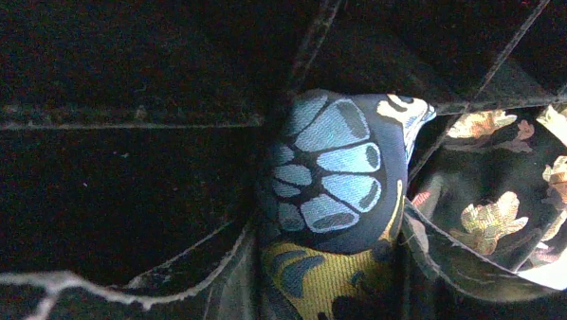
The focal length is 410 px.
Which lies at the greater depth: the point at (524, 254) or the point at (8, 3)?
The point at (524, 254)
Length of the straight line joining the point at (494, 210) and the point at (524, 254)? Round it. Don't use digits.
Two centimetres
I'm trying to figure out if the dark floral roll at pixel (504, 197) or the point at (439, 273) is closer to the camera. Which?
The point at (439, 273)
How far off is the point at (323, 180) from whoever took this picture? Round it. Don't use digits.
Ten centimetres
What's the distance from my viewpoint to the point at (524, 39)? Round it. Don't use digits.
Nineteen centimetres
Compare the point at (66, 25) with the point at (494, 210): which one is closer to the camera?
The point at (66, 25)
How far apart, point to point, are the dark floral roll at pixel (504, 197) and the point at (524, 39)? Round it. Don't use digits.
Nine centimetres
